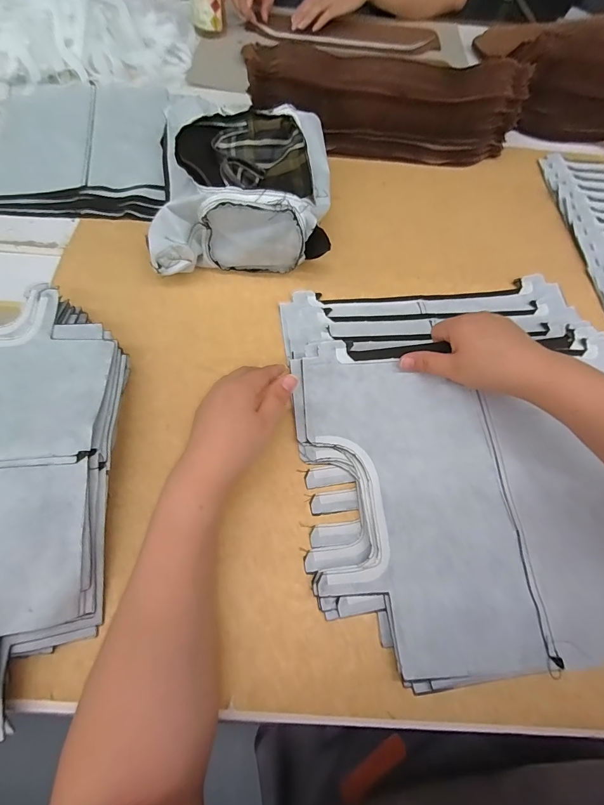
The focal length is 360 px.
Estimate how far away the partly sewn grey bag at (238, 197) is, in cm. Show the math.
Edge pixels: (146, 236), (328, 237)
Real size ≈ 23.3 cm
Size in pixels = √((328 - 146)² + (237 - 236)²) = 182 px
Depth = focal length × real size / size in pixels = 360 × 23.3 / 182 = 46.1 cm
